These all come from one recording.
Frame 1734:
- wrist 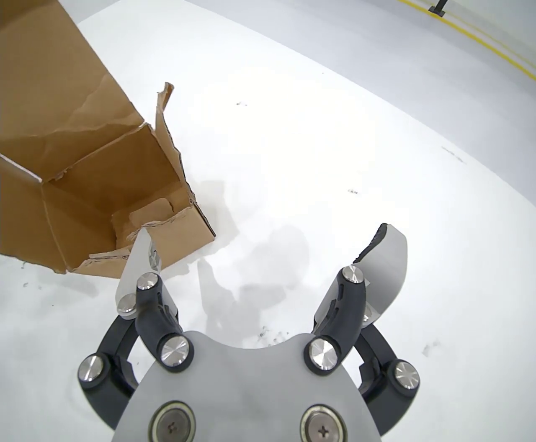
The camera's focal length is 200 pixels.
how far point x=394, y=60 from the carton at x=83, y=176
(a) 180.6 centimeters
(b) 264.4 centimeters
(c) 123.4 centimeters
(a)
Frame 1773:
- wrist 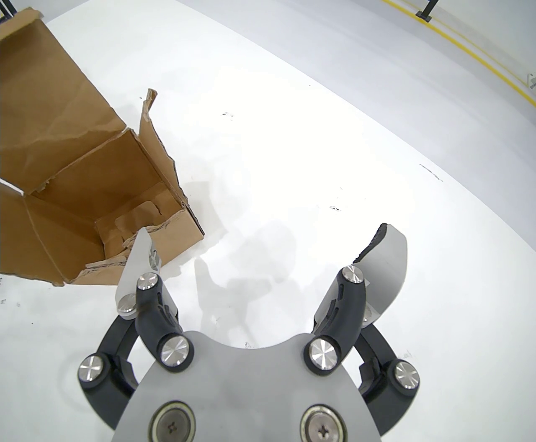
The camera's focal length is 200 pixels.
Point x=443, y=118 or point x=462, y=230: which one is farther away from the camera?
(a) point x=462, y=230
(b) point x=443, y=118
(b)
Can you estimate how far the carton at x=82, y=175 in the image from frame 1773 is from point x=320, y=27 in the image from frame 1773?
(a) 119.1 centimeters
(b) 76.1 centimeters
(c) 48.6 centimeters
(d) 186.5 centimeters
(d)
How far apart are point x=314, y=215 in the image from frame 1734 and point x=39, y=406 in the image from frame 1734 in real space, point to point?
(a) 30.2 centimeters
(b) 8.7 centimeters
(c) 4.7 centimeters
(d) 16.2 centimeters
(a)
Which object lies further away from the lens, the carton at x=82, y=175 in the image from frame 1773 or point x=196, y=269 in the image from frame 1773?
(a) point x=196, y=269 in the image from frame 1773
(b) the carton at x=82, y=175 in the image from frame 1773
(a)
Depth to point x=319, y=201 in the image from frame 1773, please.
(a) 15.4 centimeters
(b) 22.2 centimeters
(b)
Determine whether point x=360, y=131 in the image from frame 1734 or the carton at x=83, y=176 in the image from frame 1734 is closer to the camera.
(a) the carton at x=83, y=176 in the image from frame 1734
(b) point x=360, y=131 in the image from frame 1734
(a)
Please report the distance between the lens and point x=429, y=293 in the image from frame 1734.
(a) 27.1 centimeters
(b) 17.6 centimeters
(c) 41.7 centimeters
(b)
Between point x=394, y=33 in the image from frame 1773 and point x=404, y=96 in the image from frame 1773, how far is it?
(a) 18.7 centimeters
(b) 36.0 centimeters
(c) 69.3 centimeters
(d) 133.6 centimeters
(c)
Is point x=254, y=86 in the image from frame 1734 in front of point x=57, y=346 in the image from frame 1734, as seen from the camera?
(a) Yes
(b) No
(b)
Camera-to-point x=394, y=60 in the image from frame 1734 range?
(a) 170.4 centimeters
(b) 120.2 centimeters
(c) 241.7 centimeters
(b)
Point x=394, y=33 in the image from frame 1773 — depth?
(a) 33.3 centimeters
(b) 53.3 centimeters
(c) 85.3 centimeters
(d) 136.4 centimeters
(d)
